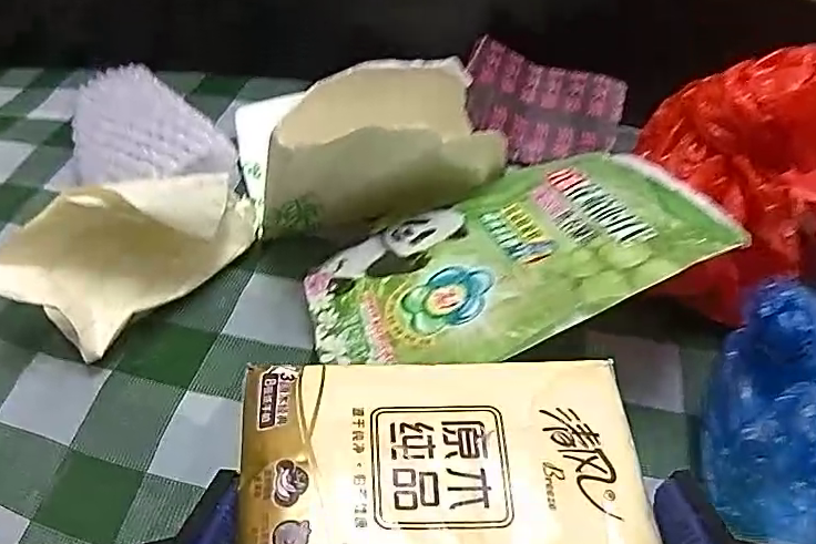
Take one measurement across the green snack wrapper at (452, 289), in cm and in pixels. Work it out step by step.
Physical size: about 12.1 cm
Edges: (318, 352), (682, 183)
Apparent size = sqrt((682 - 318)^2 + (352 - 183)^2) = 401 px
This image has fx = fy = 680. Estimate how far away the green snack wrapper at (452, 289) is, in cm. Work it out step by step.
Distance = focal length * physical size / apparent size = 680 * 12.1 / 401 = 20.5 cm
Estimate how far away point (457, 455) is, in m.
0.111
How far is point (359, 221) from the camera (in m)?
0.244
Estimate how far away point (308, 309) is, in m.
0.226
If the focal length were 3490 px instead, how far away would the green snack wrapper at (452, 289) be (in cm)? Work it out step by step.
Distance = focal length * physical size / apparent size = 3490 * 12.1 / 401 = 105.3 cm
